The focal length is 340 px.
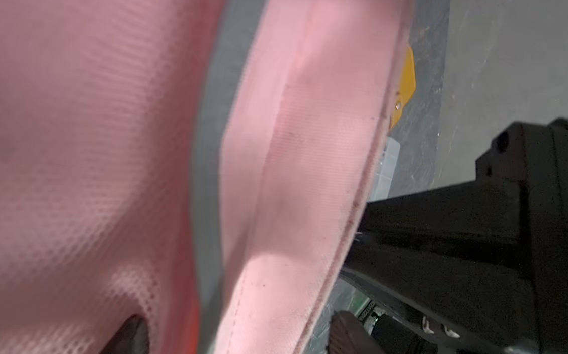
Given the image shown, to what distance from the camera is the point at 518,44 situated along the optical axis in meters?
0.570

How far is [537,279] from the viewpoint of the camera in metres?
0.110

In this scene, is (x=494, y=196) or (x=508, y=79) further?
(x=508, y=79)

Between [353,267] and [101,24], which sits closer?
[101,24]

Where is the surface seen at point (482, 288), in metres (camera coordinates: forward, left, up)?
(0.112, -0.058, -0.030)

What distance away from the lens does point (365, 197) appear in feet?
0.380

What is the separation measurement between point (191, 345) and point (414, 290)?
0.235 ft

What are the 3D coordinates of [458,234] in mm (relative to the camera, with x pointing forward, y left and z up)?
(119, -55, -17)

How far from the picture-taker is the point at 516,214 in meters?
0.116

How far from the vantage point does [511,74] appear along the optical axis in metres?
0.590

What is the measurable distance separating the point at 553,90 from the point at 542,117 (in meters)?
0.042

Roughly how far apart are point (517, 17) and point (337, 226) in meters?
0.610

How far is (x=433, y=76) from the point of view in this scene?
21.79 inches

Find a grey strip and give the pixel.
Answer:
[212, 171]

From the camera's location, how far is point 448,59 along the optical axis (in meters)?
0.635

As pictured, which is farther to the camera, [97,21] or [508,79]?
[508,79]

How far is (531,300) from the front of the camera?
0.110 m

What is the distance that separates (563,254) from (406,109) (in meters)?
0.415
